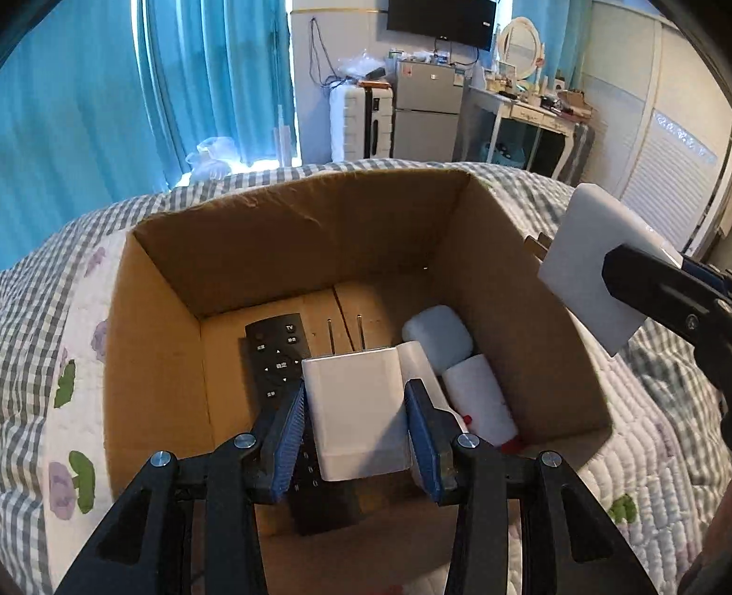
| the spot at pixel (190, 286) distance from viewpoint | 0.167 m |
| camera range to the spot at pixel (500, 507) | 0.047 m |
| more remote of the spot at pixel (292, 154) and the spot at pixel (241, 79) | the spot at pixel (292, 154) |
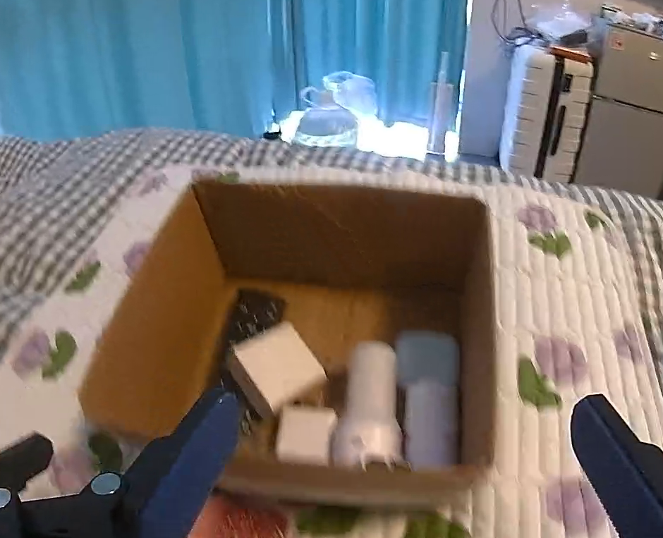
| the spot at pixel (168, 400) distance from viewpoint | 0.284 m |
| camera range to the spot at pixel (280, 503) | 0.260 m |
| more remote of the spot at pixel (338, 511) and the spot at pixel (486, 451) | the spot at pixel (338, 511) |
